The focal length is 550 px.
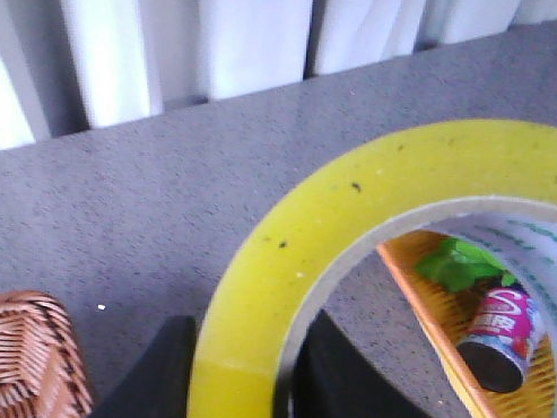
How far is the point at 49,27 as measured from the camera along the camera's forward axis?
47.9cm

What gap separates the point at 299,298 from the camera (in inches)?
3.61

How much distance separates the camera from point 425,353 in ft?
1.379

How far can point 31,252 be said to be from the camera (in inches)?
18.40

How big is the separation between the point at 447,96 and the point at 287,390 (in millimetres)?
601

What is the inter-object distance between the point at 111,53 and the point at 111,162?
10.6 cm

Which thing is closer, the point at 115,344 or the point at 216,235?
the point at 115,344

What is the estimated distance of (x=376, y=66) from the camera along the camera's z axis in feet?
2.188

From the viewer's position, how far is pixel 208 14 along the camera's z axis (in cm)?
52.5

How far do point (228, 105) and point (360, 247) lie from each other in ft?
1.742

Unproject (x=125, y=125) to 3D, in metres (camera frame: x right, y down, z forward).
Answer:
(-0.158, -0.086, 0.569)

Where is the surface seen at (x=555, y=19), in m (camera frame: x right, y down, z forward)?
(0.371, -0.254, 0.762)

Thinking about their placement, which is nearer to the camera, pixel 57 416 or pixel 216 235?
pixel 57 416

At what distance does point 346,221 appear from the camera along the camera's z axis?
0.093 metres

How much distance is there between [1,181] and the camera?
1.679ft

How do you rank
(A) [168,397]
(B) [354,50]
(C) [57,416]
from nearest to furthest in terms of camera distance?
(A) [168,397]
(C) [57,416]
(B) [354,50]

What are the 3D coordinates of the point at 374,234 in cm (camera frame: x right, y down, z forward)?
(1.6, 0.4, 9.3)

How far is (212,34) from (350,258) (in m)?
0.486

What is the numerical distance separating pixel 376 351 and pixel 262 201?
17.9cm

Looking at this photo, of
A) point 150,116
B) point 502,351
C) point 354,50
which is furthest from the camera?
point 354,50

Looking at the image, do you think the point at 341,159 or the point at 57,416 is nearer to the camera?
the point at 341,159

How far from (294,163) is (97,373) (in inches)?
10.66

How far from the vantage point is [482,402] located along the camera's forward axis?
327mm
